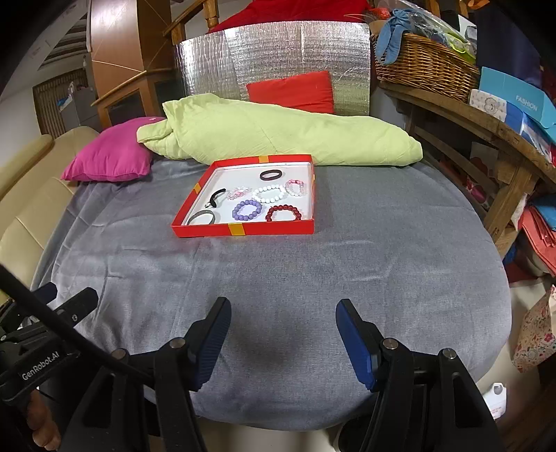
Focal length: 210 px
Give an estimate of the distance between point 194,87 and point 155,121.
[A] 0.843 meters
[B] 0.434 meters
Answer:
[B]
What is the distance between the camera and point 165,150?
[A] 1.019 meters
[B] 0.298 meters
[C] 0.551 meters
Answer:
[C]
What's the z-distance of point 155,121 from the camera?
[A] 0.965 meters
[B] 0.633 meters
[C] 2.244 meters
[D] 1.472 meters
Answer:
[B]
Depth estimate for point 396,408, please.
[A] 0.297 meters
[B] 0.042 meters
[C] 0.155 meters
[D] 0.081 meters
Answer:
[B]
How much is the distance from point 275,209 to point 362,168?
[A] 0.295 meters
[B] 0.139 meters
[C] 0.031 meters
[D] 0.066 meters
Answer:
[A]
